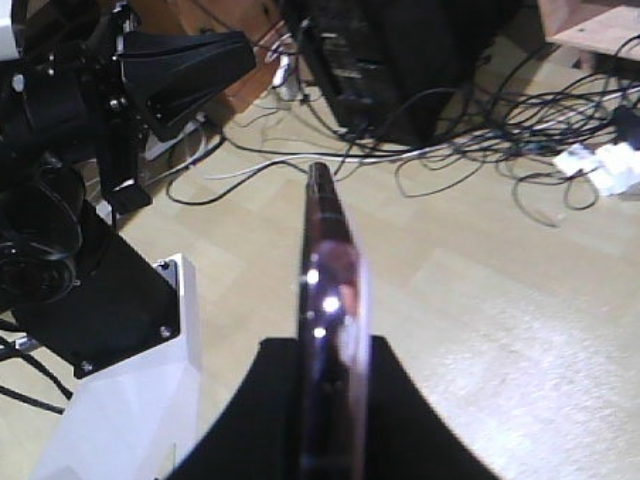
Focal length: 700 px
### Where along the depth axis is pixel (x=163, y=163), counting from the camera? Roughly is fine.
2.1 m

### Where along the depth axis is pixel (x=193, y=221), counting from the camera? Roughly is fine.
1.8 m

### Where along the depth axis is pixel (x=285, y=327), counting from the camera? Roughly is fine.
1.5 m

